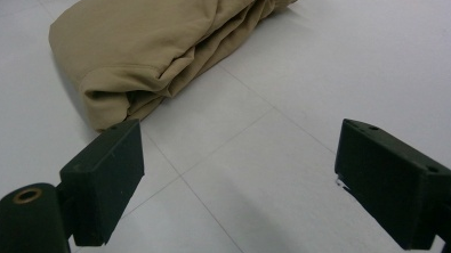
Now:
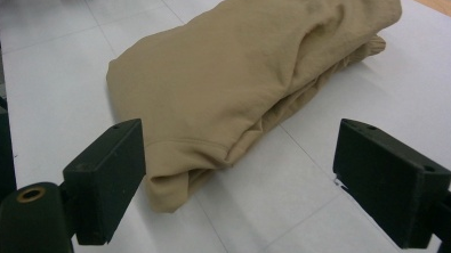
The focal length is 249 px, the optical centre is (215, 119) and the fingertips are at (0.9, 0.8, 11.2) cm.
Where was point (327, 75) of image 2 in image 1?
[256, 17]
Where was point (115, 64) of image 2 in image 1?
[55, 25]
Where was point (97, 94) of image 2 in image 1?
[42, 59]
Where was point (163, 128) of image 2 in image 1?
[98, 58]
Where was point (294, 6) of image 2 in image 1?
out of view
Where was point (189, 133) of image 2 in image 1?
[122, 59]
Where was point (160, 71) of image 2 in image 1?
[96, 21]
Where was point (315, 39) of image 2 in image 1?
out of view
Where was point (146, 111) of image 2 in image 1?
[83, 50]
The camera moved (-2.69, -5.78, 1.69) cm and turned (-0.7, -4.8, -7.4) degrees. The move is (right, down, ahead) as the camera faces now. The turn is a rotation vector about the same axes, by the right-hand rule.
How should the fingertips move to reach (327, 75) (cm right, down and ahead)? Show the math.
Same point in image 1: (256, 17)
Lens distortion: small
Without the rotation = (256, 17) rotated by (0.7, 4.8, 7.4) degrees = (291, 19)
Parallax in y = 19 - 75 = -56 px
Pixels from centre = 19 - 119 = -100 px
Depth = (focal length * move down - pixels from centre * move ahead) / parallax = (249 * (-5.78) - (-100) * 1.69) / (-56) = (-1439.22 - (-169)) / (-56) = -1270.22 / (-56) = 22.7 cm
Right of the camera = (x - centre x) * depth / focal length = (327 - 215) * 22.7 / 249 = 10.2 cm
Down from the camera = (y - centre y) * depth / focal length = (75 - 119) * 22.7 / 249 = -4.0 cm
Offset = (right, down, depth) - fingertips = (10.2, -4.0, 22.7) - (0.9, 0.8, 11.2) = (9.3, -4.8, 11.5) cm
Between the fingers? no
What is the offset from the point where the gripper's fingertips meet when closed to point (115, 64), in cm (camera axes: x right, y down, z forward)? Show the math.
Same point in image 1: (55, 25)
Lens distortion: small
Without the rotation = (55, 25) rotated by (0.7, 4.8, 7.4) degrees = (95, 8)
Parallax in y = 8 - 64 = -56 px
Pixels from centre = 8 - 119 = -111 px
Depth = (focal length * move down - pixels from centre * move ahead) / parallax = (249 * (-5.78) - (-111) * 1.69) / (-56) = (-1439.22 - (-187.59)) / (-56) = -1251.63 / (-56) = 22.4 cm
Right of the camera = (x - centre x) * depth / focal length = (115 - 215) * 22.4 / 249 = -9.0 cm
Down from the camera = (y - centre y) * depth / focal length = (64 - 119) * 22.4 / 249 = -4.9 cm
Offset = (right, down, depth) - fingertips = (-9.0, -4.9, 22.4) - (0.9, 0.8, 11.2) = (-9.9, -5.7, 11.2) cm
Between the fingers? no
